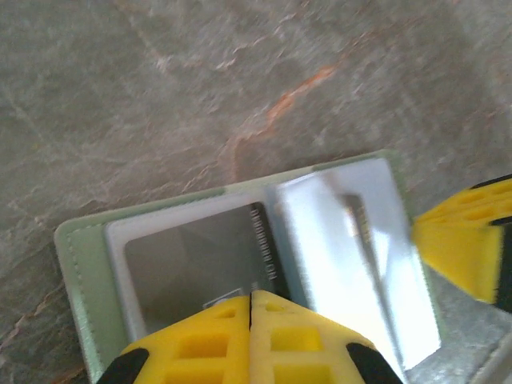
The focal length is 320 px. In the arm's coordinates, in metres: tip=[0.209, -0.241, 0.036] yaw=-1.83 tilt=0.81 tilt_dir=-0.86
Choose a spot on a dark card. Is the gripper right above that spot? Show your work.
Dark card: pixel (200, 256)
Where the gripper would land: (227, 300)
Gap right in the picture ≈ -0.010 m
Gap up in the picture ≈ 0.016 m
Picture right, in the arm's axes = (cos(yaw), sin(yaw)) = (cos(-1.83), sin(-1.83)) = (-0.256, -0.967)
Picture up, in the arm's axes = (-sin(yaw), cos(yaw)) = (0.967, -0.256)
Move = gap right × picture right + gap up × picture up = -0.010 × (-0.256, -0.967) + 0.016 × (0.967, -0.256) = (0.018, 0.006) m
New position = tip + move = (0.209, -0.241) + (0.018, 0.006) = (0.227, -0.235) m
Distance to move = √(0.018² + 0.006²) = 0.019 m
Lined up (within 0.02 m)? 0.019 < 0.02, so yes
